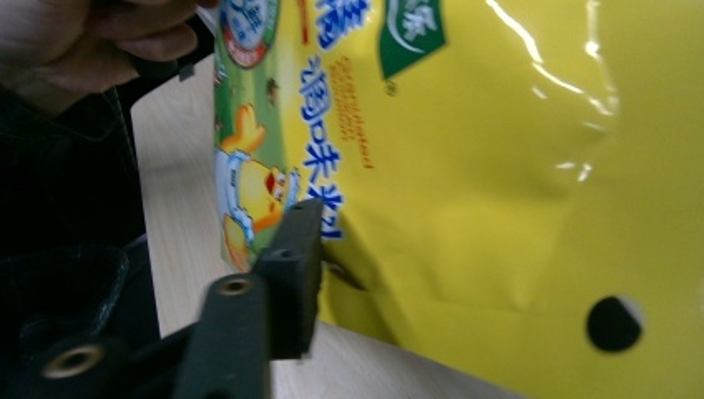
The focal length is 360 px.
Which of the spot at pixel (298,253) and the spot at pixel (356,155) is the camera farther from? Tell me briefly.
The spot at pixel (356,155) is deeper.
Tell me the distance between the spot at pixel (356,155) and the spot at pixel (97,25). No need to be exact. Tell me briefly.
Straight line: 0.16 metres.
what depth is the spot at pixel (176,361) at
No need to be exact. Tell me briefly.
0.06 metres.
Given the spot at pixel (425,245) and the spot at pixel (198,383), return the one farther from the camera. Tell me briefly.
The spot at pixel (425,245) is farther.
Camera distance of the spot at pixel (97,25)? No need to be exact. Tell me briefly.
0.17 metres or so.
What's the camera depth reading for the spot at pixel (362,178)? No need to be exact. Tell me briefly.
It's roughly 0.10 metres from the lens.
Q: distance between the spot at pixel (425,245) and the spot at pixel (176,361)? No need to be exact. Tell me briefly.
roughly 0.06 metres
